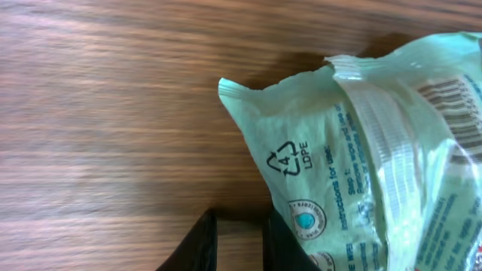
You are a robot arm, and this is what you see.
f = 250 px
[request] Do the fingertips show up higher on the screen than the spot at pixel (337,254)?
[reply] Yes.
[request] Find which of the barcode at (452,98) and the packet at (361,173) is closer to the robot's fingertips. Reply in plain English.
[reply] That's the packet.
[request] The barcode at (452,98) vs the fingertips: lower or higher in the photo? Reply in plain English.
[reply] In the photo, the barcode at (452,98) appears higher than the fingertips.
